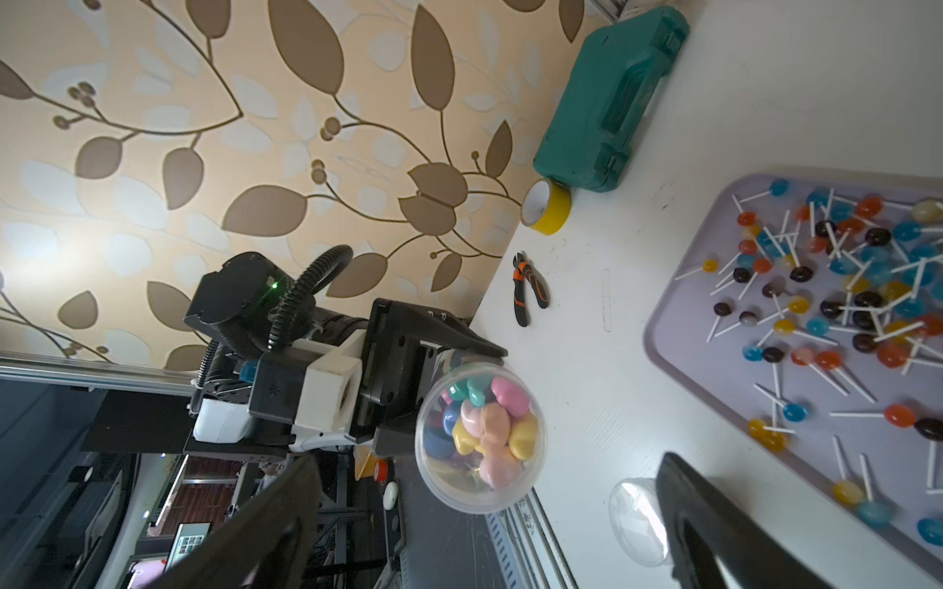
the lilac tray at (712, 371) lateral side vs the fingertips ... right
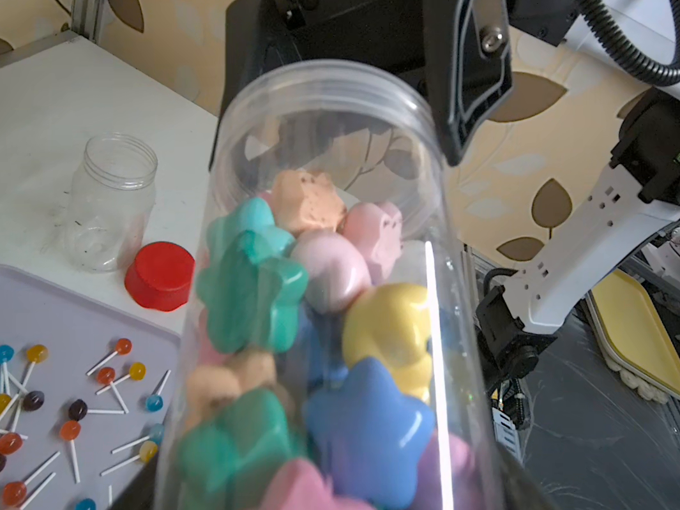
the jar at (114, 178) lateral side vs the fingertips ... left
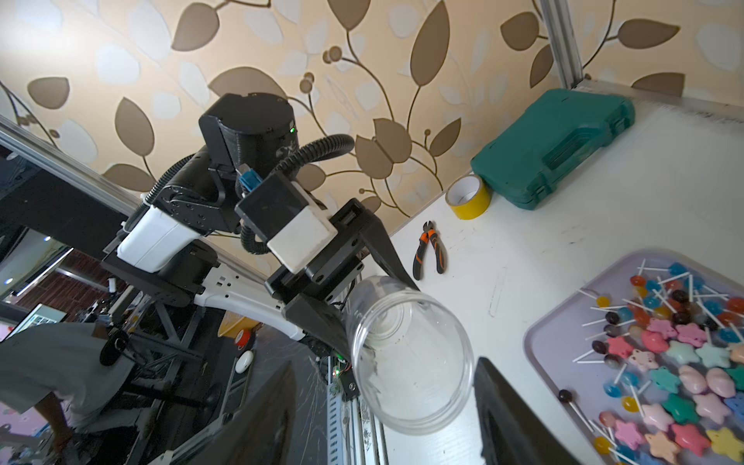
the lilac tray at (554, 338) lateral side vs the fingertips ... right
